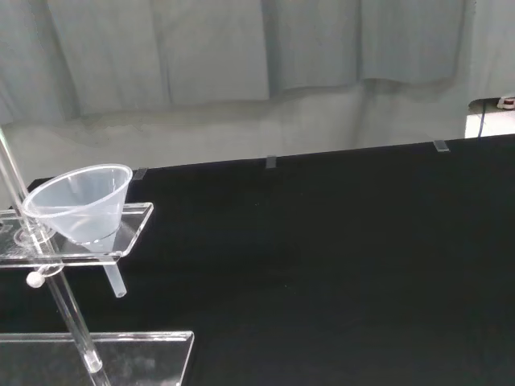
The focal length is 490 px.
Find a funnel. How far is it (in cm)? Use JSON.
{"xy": [65, 204], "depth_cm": 41.9}
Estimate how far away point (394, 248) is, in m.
0.64
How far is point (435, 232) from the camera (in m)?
0.66
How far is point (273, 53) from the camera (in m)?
1.16
